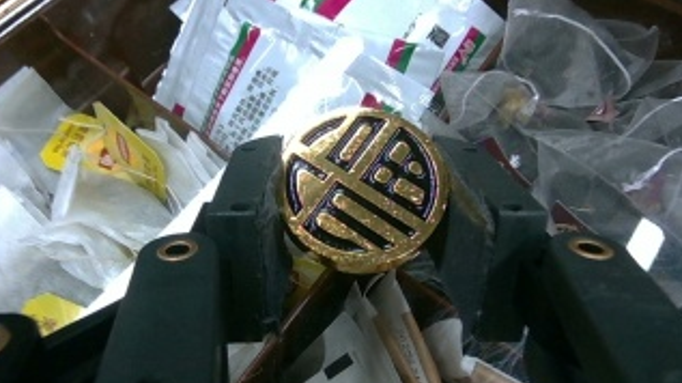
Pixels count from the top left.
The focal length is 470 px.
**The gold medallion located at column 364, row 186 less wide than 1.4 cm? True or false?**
False

